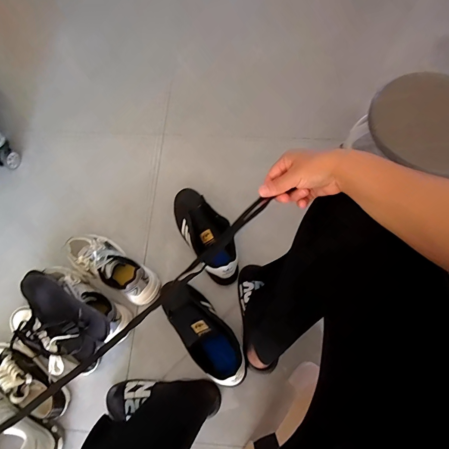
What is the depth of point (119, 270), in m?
0.774
